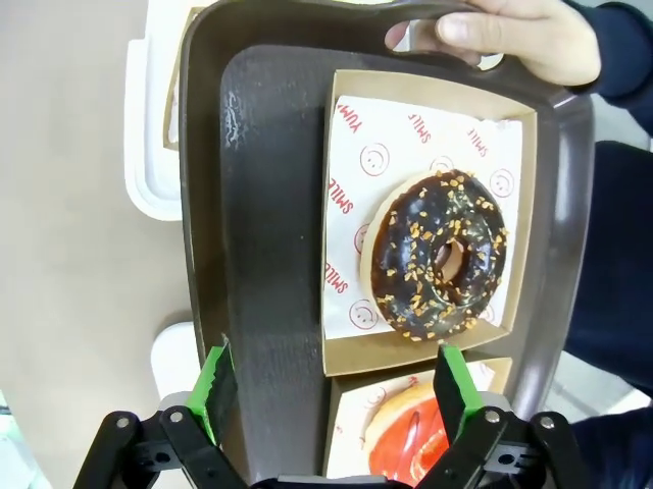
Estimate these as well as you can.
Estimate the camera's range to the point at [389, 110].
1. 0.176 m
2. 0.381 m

1.

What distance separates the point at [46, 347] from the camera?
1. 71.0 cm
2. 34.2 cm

2.

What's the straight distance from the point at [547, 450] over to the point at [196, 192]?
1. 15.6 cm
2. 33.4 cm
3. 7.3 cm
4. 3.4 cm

1.

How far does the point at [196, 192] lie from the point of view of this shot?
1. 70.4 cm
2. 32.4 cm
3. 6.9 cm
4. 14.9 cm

4.

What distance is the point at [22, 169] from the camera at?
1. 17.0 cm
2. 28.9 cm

2.

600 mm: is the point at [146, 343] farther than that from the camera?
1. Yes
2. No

2.

